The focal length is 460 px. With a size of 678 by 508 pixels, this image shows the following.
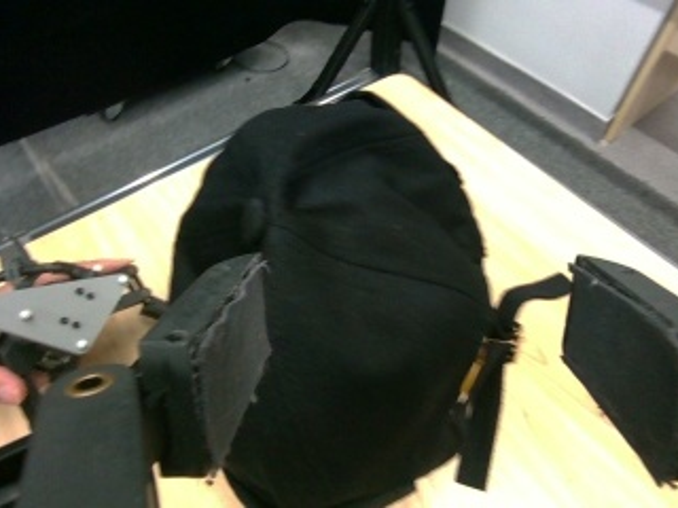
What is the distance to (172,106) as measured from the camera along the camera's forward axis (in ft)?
5.230

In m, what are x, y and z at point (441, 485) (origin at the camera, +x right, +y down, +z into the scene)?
(0.079, 0.177, 0.345)

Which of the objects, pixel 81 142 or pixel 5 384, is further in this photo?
pixel 81 142

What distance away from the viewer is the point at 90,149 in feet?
4.872

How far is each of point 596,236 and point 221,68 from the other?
1569mm

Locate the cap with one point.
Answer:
(352, 276)

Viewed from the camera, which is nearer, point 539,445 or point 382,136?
point 382,136

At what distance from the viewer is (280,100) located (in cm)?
160.7

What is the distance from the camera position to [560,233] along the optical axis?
48.0cm

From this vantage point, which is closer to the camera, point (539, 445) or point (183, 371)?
point (183, 371)

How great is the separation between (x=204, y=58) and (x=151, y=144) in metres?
0.333

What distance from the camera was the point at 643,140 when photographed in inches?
55.64

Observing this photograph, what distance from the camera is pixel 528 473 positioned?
346 millimetres

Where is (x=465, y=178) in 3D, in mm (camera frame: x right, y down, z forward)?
(148, -88, 529)

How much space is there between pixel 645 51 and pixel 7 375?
1493mm

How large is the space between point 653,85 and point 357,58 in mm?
1007

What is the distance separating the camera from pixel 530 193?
1.686 ft

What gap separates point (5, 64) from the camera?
118.9 cm
